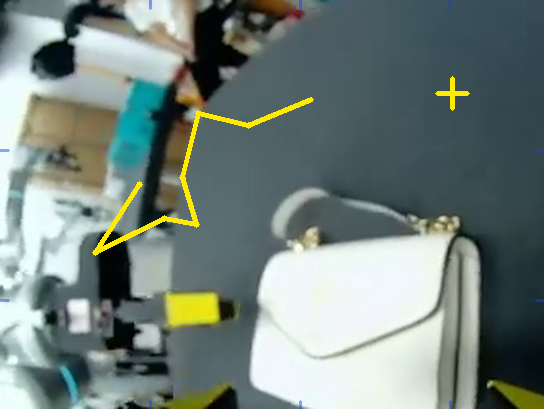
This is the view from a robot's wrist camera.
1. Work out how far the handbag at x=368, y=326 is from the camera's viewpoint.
Approximately 20.7 centimeters
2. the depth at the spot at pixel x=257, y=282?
Approximately 44.9 centimeters
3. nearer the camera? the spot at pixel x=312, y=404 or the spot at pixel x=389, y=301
The spot at pixel x=389, y=301
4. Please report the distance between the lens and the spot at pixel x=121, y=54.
Approximately 310.0 centimeters
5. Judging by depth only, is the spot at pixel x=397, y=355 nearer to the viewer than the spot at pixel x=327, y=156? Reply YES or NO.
YES
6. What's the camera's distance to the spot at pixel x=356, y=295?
Approximately 22.3 centimeters
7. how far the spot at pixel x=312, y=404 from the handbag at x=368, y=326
Approximately 8.3 centimeters
